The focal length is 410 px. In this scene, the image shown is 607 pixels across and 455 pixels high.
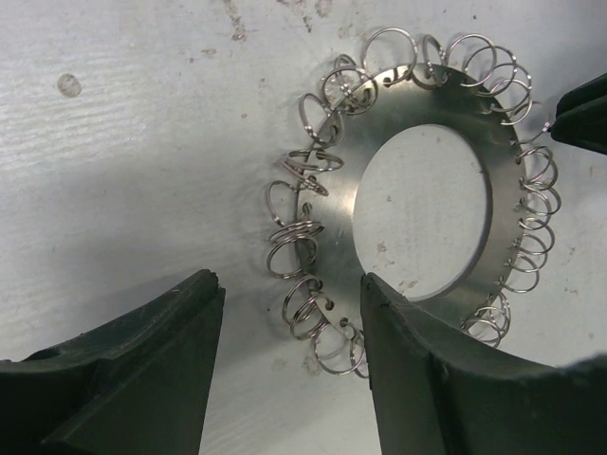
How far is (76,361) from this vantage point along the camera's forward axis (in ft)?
0.217

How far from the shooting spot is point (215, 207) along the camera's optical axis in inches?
6.16

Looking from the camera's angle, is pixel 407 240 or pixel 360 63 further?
pixel 407 240

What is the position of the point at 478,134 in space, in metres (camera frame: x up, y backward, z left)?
(0.047, -0.209, -0.089)

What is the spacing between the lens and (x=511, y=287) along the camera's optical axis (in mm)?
239

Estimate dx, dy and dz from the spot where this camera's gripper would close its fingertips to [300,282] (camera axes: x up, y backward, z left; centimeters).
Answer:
(-0.5, -2.7, -0.4)

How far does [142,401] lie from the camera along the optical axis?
0.256 ft

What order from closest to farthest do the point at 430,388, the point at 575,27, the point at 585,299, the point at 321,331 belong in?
the point at 430,388
the point at 321,331
the point at 575,27
the point at 585,299

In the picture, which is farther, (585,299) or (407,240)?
(585,299)

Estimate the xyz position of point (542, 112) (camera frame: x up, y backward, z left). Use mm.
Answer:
(65, -229, -134)

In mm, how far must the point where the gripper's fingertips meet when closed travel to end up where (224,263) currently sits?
28

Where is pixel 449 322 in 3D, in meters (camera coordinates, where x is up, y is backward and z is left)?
(-0.051, -0.217, -0.077)

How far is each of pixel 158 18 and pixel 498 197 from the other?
0.601 feet

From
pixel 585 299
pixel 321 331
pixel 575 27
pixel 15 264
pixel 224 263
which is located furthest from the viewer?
pixel 585 299

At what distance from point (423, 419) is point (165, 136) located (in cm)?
12.2

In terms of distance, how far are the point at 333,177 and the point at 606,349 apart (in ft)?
0.868

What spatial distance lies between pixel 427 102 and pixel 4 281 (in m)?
0.181

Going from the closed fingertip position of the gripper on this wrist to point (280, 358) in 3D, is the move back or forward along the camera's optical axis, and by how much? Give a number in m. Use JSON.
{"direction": "forward", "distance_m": 0.028}

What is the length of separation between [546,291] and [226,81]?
0.745ft

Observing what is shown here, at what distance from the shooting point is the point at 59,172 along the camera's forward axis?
13.3cm

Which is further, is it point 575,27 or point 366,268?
point 575,27

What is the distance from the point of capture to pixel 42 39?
0.126 metres

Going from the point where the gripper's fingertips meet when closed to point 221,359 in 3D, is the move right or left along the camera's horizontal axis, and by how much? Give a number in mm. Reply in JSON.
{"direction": "left", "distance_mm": 28}

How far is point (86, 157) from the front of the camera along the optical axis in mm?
135

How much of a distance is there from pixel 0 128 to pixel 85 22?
0.140ft

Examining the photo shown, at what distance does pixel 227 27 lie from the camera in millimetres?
149

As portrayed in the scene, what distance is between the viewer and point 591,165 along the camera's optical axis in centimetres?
25.6
